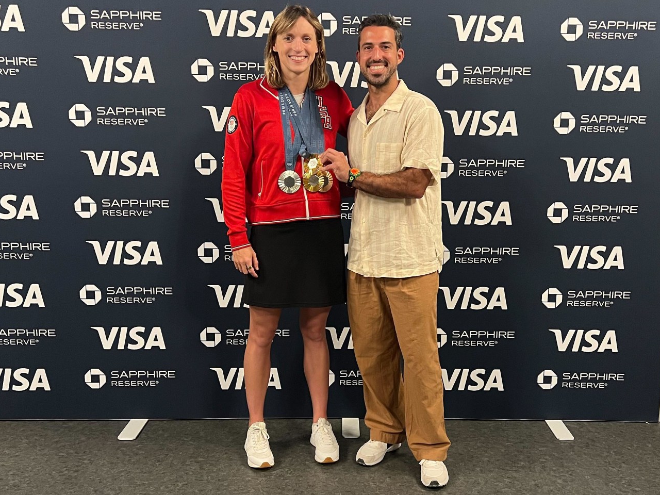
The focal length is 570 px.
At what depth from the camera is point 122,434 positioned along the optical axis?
261cm

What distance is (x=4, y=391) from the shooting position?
9.07ft

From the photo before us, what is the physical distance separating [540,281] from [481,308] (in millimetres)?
299

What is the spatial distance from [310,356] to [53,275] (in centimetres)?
128

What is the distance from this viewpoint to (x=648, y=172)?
8.33 feet

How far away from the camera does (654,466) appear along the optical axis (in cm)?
230

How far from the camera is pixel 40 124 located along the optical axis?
2.56 meters

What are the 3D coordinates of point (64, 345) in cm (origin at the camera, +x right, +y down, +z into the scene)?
(-126, 46, 273)

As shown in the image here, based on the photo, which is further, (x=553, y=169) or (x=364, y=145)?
(x=553, y=169)

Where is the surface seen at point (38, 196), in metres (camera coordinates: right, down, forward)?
(-1.33, -0.23, 2.61)

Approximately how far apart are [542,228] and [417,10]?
3.69 feet

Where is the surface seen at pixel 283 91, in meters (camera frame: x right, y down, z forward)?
(-0.17, -0.58, 2.12)

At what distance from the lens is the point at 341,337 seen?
274cm

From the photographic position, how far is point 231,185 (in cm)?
210

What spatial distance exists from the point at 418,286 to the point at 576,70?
1257 mm

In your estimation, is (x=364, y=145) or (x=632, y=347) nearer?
(x=364, y=145)

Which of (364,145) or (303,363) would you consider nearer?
(364,145)

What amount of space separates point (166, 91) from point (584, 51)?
6.06 ft

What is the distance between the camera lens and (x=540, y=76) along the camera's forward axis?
2478 mm

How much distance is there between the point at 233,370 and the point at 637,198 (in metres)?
2.05

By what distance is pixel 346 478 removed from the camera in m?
2.23
